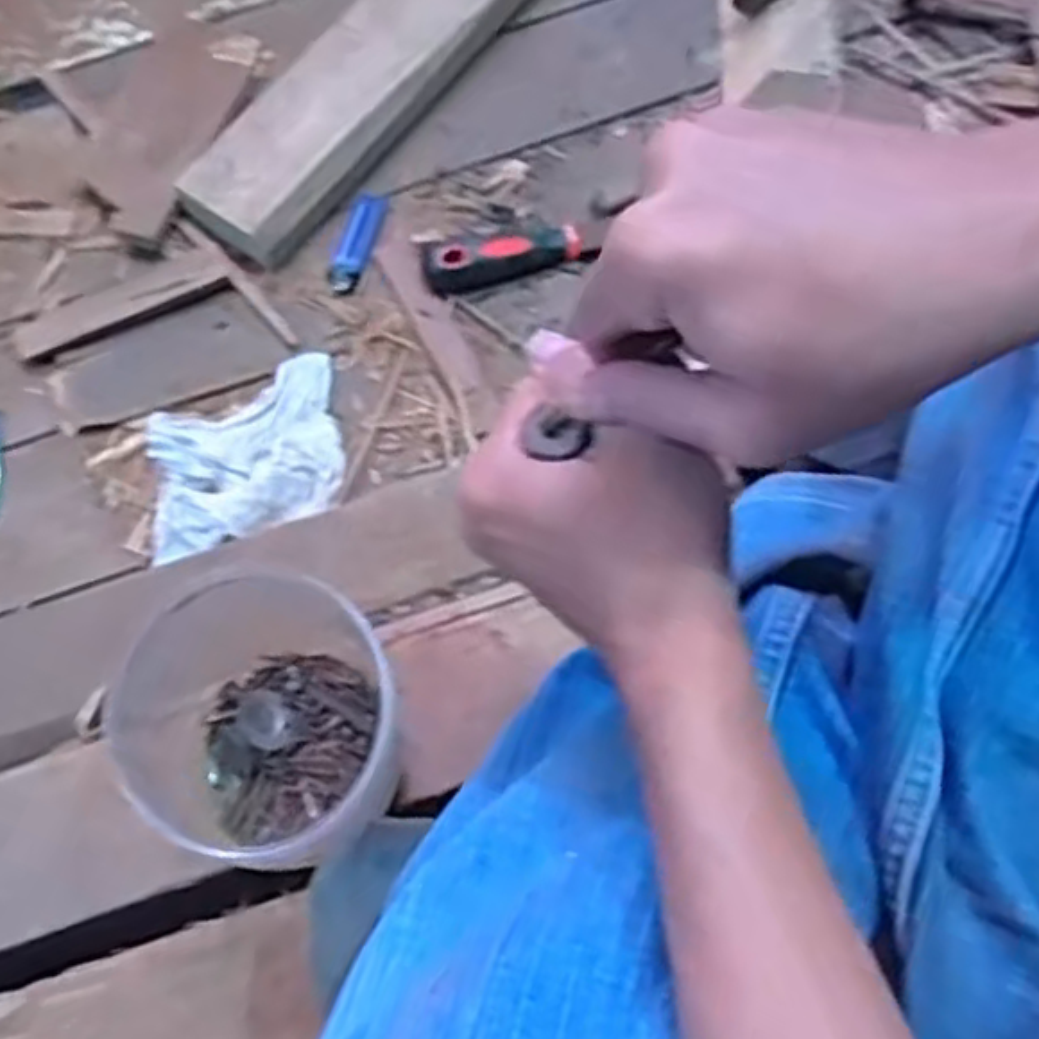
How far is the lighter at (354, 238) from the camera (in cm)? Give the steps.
Endpoints: (376, 194), (335, 295)
Actual span ≈ 7.6 cm
Span in pixels = √((376 - 335)² + (295 - 194)²) = 109 px
Focal length ≈ 1060 px
Depth = focal length · actual span / span in pixels = 1060 · 7.6 / 109 = 73.9 cm
